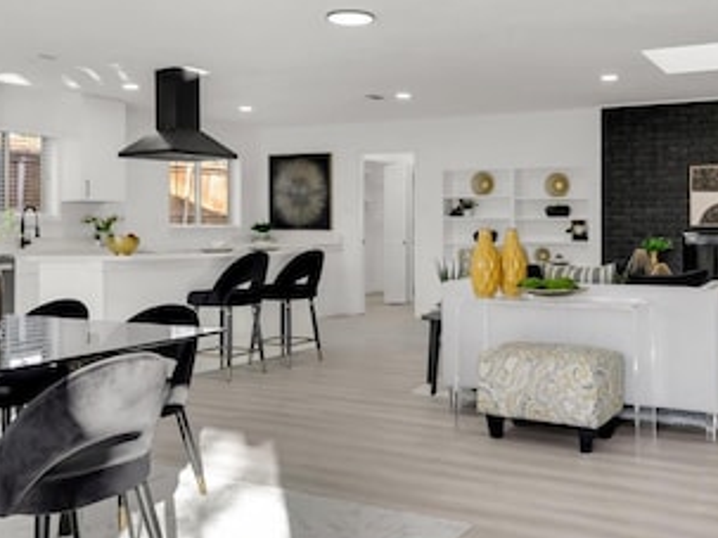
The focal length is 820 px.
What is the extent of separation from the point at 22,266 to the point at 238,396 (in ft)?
8.35

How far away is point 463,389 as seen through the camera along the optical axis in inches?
205

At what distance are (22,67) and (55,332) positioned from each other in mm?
4516

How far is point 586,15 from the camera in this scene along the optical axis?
16.0ft

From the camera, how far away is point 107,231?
840 cm

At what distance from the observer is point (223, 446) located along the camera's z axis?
4.31 m

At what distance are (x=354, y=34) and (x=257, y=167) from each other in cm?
586

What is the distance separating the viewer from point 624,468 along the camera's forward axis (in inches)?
149

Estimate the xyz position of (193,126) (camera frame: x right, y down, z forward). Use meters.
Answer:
(-1.29, -1.13, 6.63)

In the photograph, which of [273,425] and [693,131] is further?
[693,131]

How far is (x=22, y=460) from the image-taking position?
2.12 metres

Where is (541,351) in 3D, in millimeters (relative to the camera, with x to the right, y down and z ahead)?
(967, 434, 4261)

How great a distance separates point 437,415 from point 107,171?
16.5 ft

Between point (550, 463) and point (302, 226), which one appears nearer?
point (550, 463)

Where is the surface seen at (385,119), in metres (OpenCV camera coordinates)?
(0.35, -1.86, 10.14)

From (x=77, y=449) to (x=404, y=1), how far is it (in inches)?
130

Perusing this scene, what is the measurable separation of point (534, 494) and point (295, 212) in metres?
8.00

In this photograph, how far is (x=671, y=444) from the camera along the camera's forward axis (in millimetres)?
4161

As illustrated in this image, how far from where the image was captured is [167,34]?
556 centimetres

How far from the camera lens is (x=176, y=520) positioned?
3296 millimetres

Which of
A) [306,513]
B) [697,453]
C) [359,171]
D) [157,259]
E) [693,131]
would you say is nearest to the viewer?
[306,513]

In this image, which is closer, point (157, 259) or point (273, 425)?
point (273, 425)

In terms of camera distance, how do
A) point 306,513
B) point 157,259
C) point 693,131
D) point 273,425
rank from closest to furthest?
point 306,513 < point 273,425 < point 157,259 < point 693,131
